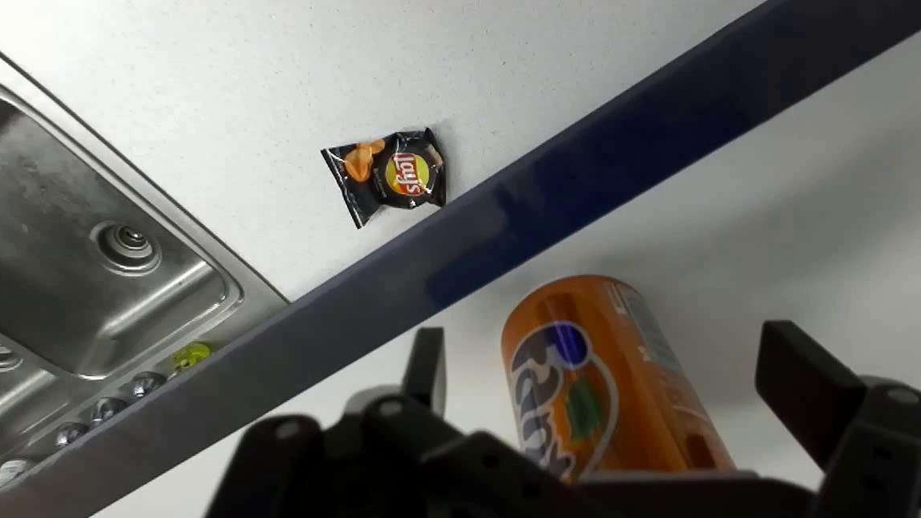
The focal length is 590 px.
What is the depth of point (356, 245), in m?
0.935
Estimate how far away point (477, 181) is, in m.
0.893
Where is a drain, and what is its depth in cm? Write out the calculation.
Location: (126, 246)
Opposite edges: (99, 248), (158, 248)
Size in pixels = 158 − 99 = 59 px
Actual size ≈ 9.0 cm
Distance from the camera = focal length × actual size / size in pixels = 590 × 9.0 / 59 = 90.0 cm
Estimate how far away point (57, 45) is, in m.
0.720
